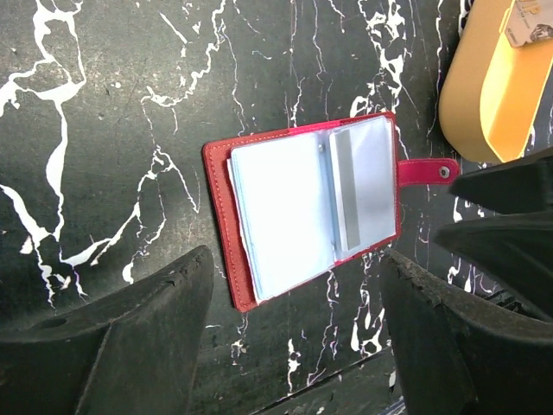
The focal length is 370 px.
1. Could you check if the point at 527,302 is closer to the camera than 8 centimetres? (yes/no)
No.
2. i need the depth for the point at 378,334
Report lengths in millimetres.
320 millimetres.
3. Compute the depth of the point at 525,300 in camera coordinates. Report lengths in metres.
0.189 metres.
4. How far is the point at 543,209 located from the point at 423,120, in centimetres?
12.7 centimetres.
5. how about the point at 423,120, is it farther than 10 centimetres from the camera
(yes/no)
Yes.
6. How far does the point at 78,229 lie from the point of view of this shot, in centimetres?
18.0 centimetres.
